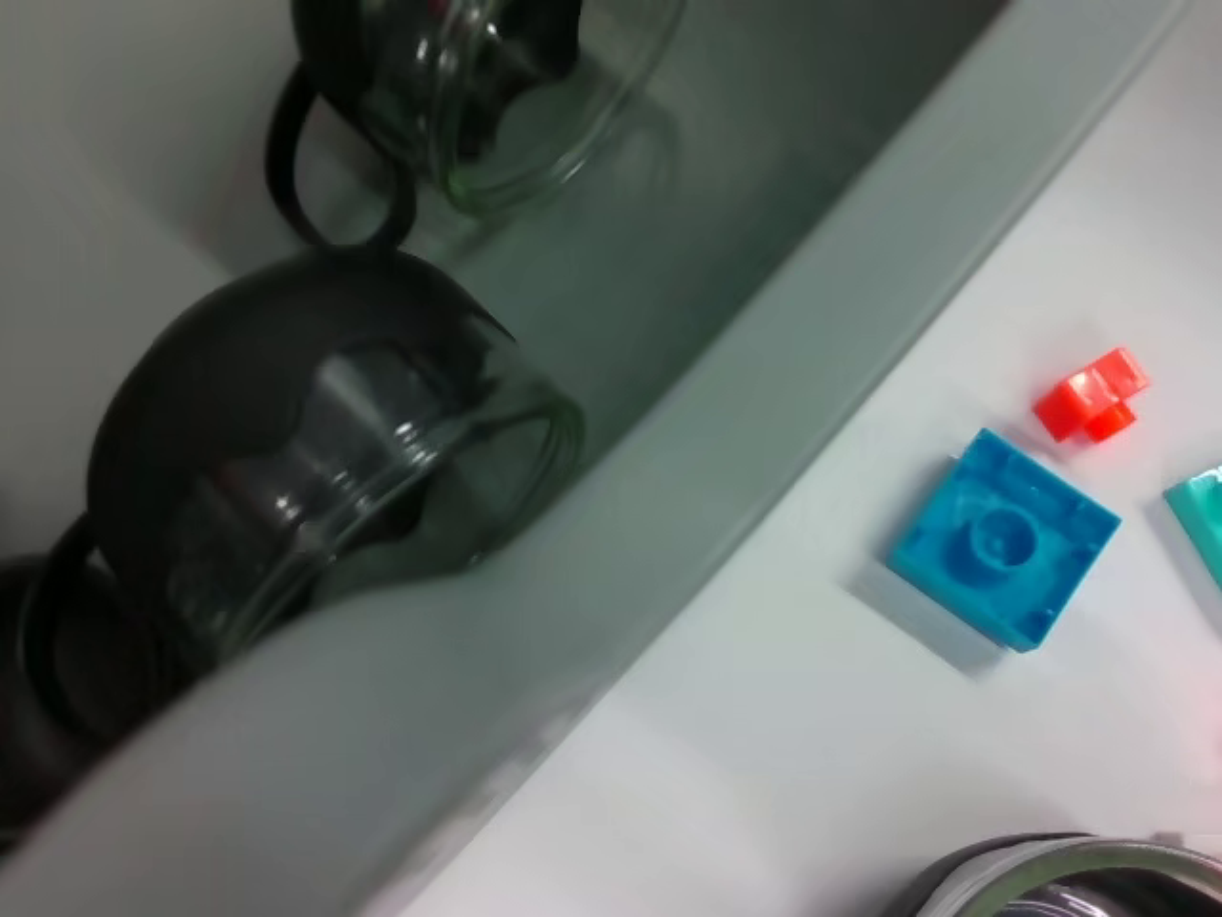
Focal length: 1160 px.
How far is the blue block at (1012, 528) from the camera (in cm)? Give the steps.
Real size ~ 3.4 cm
Edge pixels: (955, 614), (1051, 472)
Apparent size = sqrt((1051 - 955)**2 + (614 - 472)**2) = 171 px
Depth = focal length * real size / apparent size = 1160 * 3.4 / 171 = 23.1 cm
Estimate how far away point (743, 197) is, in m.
0.262
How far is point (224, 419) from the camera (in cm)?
17.4
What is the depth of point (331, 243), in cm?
26.6
